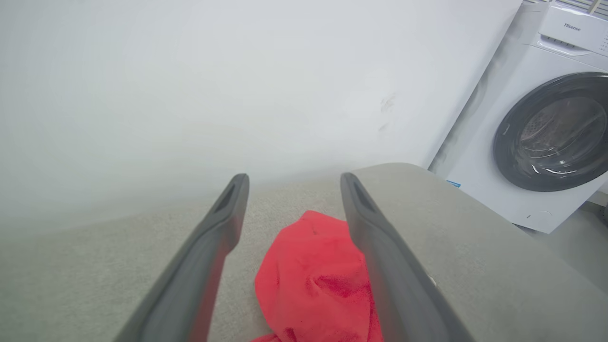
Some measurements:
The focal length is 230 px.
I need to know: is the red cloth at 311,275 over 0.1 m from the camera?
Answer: yes
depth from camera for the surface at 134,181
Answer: 0.462 m
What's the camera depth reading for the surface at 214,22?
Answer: 0.381 m
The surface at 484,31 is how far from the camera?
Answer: 0.727 m
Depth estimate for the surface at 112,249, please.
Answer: 0.247 m
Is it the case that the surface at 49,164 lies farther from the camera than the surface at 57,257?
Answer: yes
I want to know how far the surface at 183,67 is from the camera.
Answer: 0.395 m
